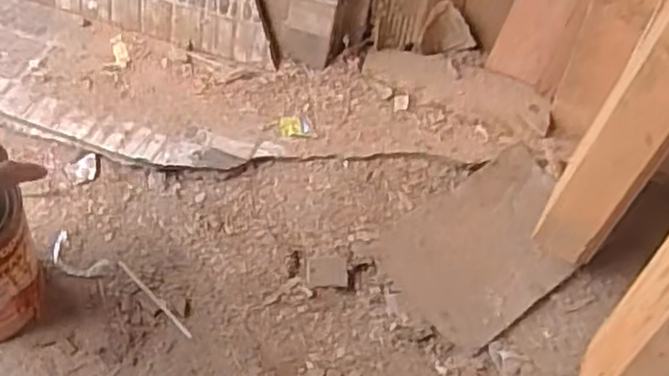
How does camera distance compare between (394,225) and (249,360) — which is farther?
(394,225)

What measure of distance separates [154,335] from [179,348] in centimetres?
2.7

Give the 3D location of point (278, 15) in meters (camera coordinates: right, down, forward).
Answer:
(-0.064, -0.181, 0.786)

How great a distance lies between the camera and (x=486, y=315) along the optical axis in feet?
2.20

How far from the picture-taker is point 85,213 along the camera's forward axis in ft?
2.25

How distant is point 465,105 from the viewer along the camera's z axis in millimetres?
789

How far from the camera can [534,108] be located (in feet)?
2.56

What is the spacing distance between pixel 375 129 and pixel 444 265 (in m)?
0.16

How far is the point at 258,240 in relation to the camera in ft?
2.25

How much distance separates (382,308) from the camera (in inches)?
26.38

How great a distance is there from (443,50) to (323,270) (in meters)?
0.30

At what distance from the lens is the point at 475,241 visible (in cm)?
71.3

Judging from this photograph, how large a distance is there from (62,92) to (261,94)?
0.703 feet

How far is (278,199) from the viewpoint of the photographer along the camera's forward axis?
71.0 centimetres

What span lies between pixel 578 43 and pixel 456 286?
0.27 m

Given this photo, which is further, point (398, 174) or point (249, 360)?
point (398, 174)

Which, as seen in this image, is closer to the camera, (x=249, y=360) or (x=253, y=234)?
(x=249, y=360)

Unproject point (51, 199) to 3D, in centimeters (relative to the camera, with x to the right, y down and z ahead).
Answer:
(-28.8, 1.0, 69.1)

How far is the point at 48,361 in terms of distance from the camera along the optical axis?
58.5 centimetres

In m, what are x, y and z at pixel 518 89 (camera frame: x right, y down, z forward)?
(0.185, -0.098, 0.798)

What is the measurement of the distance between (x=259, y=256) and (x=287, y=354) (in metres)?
0.10
